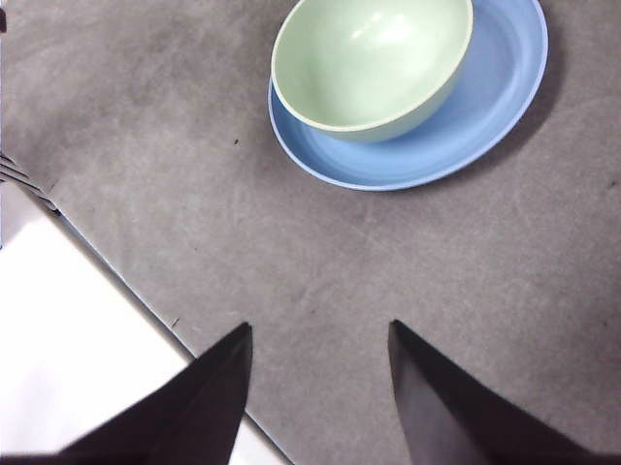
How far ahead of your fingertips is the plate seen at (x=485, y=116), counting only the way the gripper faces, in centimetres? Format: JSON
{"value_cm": 19.9}
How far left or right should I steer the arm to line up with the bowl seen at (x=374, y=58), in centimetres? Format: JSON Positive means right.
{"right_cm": 4.4}
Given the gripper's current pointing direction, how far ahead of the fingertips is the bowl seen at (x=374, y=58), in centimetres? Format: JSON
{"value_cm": 26.9}
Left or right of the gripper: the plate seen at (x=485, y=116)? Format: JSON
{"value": "right"}
